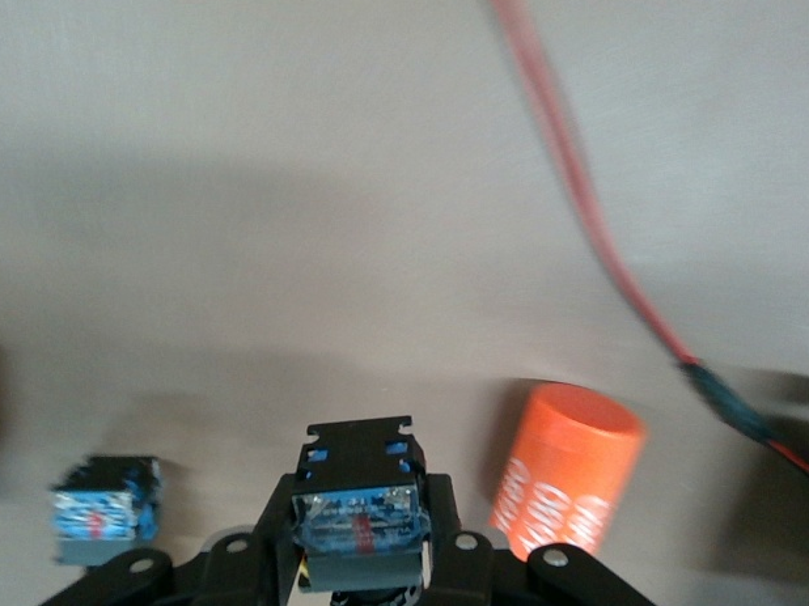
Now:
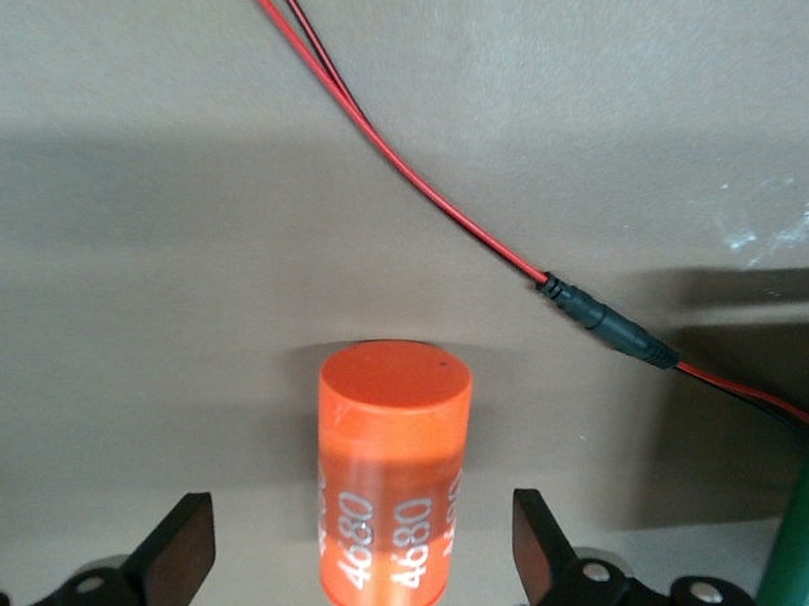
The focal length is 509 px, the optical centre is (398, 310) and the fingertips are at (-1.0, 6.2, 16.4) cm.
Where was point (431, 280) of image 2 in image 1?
[613, 348]
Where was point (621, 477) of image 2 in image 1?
[708, 526]
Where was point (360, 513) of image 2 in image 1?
[552, 501]
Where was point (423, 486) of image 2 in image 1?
[603, 490]
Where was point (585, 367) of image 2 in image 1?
[701, 432]
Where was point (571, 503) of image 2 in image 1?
[667, 538]
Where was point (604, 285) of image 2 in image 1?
[730, 375]
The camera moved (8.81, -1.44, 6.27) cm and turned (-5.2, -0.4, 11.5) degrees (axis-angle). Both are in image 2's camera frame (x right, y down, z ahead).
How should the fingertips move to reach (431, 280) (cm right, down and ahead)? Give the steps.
In image 1: (613, 348)
Lens distortion: small
Corrected for the turn = (613, 348) rotated by (5.2, 0.4, -11.5) degrees = (616, 258)
Shift in x = 616 - 431 = 185 px
Pixels from centre = 616 - 398 = 218 px
Depth = (focal length × move right - pixels from centre × move ahead) / shift = (509 × 8.81 - 218 × 6.27) / 185 = (4484.29 - 1366.86) / 185 = 3117.43 / 185 = 16.9 cm
Right of the camera = (x - centre x) × depth / focal length = (431 - 398) × 16.9 / 509 = 1.1 cm
Down from the camera = (y - centre y) × depth / focal length = (280 - 310) × 16.9 / 509 = -1.0 cm
From the fingertips = (right, down, depth) - fingertips = (1.1, -1.0, 16.9) - (-1.0, 6.2, 16.4) = (2.1, -7.2, 0.5) cm
Is that point where the fingertips would close? no
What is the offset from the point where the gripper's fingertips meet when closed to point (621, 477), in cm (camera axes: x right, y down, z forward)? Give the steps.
In image 1: (708, 526)
Lens distortion: small
Corrected for the turn = (708, 526) rotated by (5.2, 0.4, -11.5) degrees = (736, 411)
Shift in x = 736 - 621 = 115 px
Pixels from centre = 736 - 398 = 338 px
Depth = (focal length × move right - pixels from centre × move ahead) / shift = (509 × 8.81 - 338 × 6.27) / 115 = (4484.29 - 2119.26) / 115 = 2365.03 / 115 = 20.6 cm
Right of the camera = (x - centre x) × depth / focal length = (621 - 398) × 20.6 / 509 = 9.0 cm
Down from the camera = (y - centre y) × depth / focal length = (477 - 310) × 20.6 / 509 = 6.8 cm
From the fingertips = (right, down, depth) - fingertips = (9.0, 6.8, 20.6) - (-1.0, 6.2, 16.4) = (10.0, 0.6, 4.2) cm
Is that point where the fingertips would close? no
